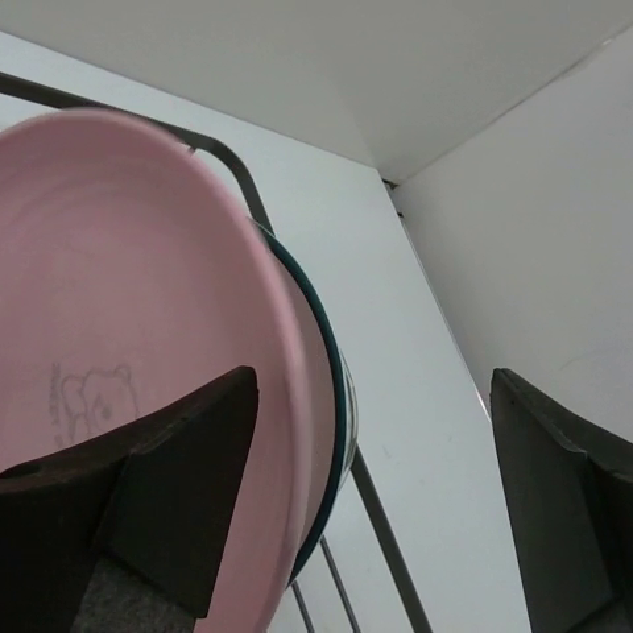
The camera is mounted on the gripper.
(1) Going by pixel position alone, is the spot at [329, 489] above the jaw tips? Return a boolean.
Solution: False
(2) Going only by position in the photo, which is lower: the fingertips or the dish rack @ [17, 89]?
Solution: The fingertips
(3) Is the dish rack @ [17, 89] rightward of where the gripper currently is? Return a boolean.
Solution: False
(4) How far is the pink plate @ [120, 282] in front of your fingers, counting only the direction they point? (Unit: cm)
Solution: ~4.1 centimeters
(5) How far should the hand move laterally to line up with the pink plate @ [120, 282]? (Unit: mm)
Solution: 89 millimeters left
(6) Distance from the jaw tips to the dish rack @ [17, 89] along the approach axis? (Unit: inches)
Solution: ~4.8 inches
